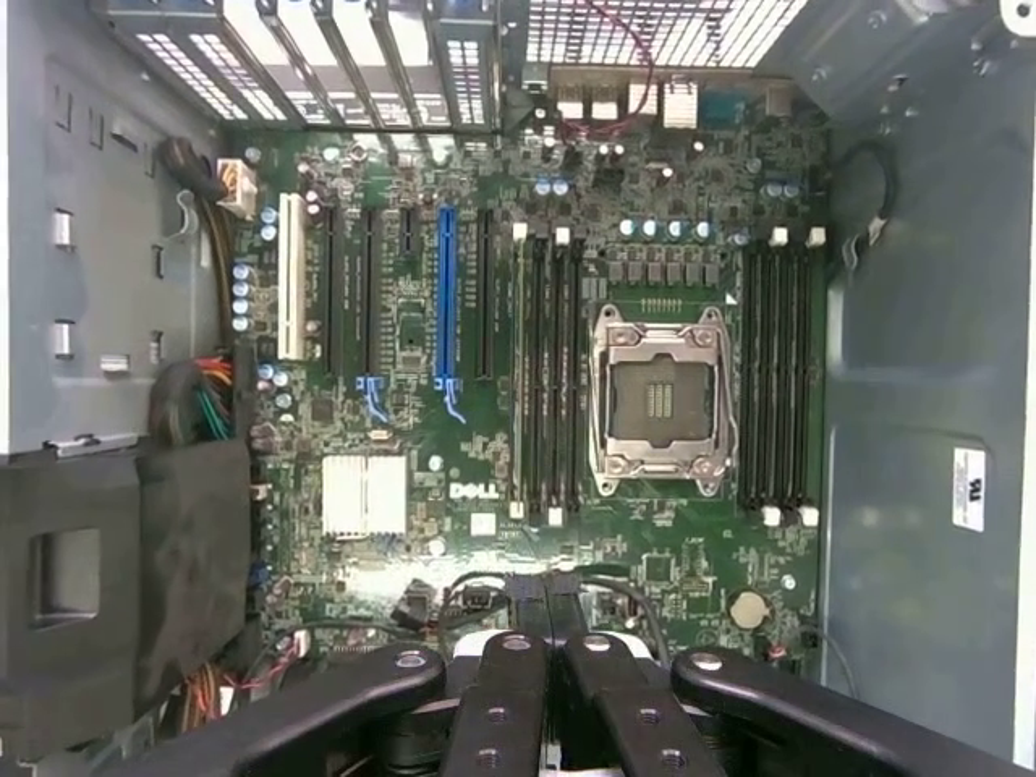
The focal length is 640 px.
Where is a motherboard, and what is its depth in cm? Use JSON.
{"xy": [538, 340], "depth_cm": 34.8}
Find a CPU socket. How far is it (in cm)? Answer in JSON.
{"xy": [659, 376], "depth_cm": 34.8}
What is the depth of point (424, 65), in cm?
27.5
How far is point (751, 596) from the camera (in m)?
0.35
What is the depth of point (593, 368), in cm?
34.8
